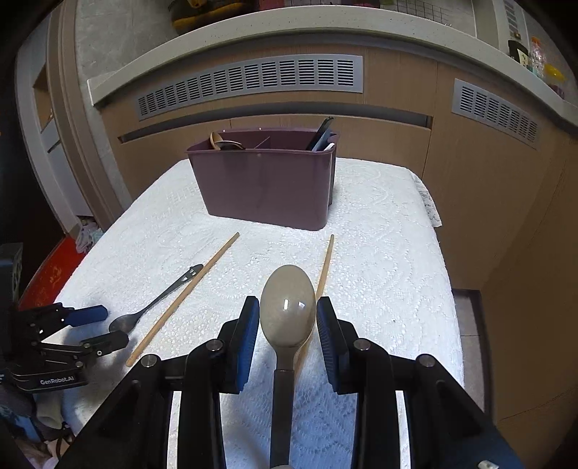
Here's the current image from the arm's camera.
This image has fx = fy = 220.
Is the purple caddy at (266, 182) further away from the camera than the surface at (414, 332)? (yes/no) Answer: Yes
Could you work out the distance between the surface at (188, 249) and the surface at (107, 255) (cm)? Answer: 16.2 cm
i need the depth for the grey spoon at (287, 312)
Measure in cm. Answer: 13.2 cm
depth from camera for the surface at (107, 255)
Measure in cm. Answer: 27.1 cm
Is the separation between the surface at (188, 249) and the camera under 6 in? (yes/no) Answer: No
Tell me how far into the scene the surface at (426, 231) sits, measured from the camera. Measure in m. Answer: 0.260 m
